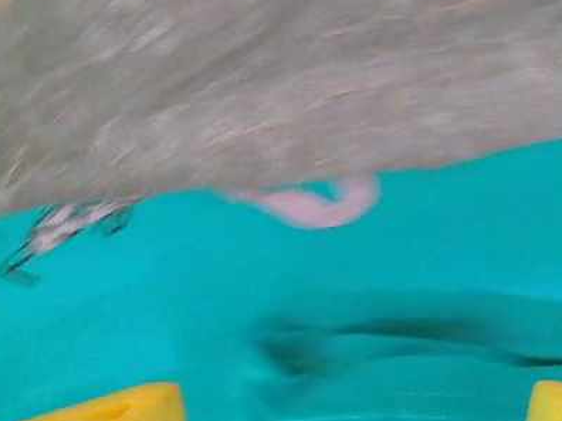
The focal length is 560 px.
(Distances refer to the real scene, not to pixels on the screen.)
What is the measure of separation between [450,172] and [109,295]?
0.445ft

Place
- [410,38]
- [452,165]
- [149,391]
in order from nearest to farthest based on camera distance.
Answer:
1. [149,391]
2. [452,165]
3. [410,38]

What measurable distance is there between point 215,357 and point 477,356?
3.62 inches

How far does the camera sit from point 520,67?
0.591ft

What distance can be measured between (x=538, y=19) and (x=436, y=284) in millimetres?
97

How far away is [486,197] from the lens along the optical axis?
0.544ft

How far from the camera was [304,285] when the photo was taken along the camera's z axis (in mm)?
185

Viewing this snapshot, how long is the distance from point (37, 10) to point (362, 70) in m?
0.15

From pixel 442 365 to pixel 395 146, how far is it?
7.8 centimetres

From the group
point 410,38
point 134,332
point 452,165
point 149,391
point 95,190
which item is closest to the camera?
point 149,391

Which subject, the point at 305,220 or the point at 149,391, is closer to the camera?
the point at 149,391

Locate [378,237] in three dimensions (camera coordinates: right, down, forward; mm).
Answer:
(31, 9, 175)

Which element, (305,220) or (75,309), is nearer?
(305,220)

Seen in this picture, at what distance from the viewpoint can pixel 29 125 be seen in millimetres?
259

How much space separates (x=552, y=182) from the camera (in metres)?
0.16

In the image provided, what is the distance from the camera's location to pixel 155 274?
8.30 inches

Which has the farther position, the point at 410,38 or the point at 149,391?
the point at 410,38

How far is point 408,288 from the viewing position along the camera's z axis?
0.563ft

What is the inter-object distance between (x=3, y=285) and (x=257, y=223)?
4.83 inches

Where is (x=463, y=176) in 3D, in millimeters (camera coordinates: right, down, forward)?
(58, -11, 170)

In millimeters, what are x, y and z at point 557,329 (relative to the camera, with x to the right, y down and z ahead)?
(82, 36, 157)

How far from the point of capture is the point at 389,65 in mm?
197

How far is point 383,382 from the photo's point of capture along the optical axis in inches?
6.52
